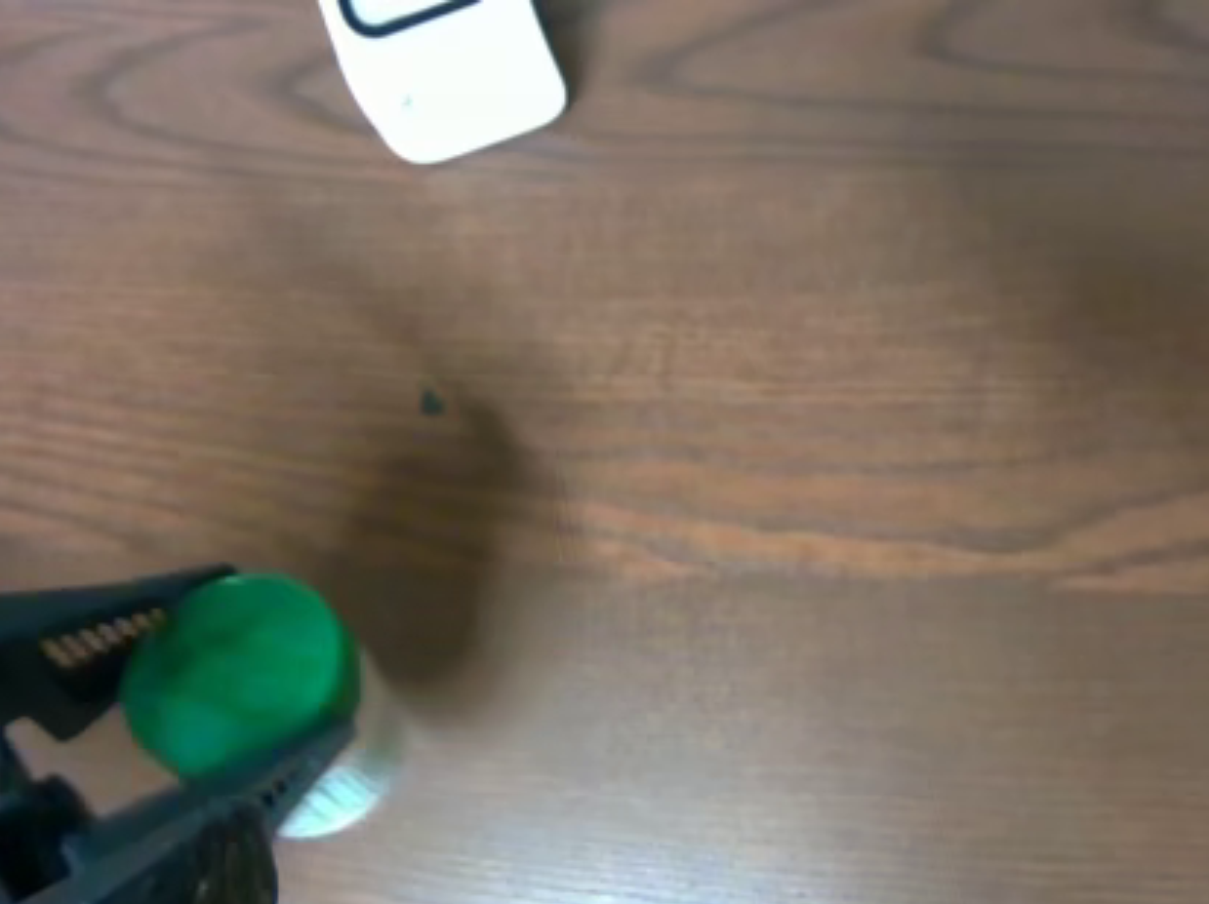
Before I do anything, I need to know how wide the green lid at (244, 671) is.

7.0 cm

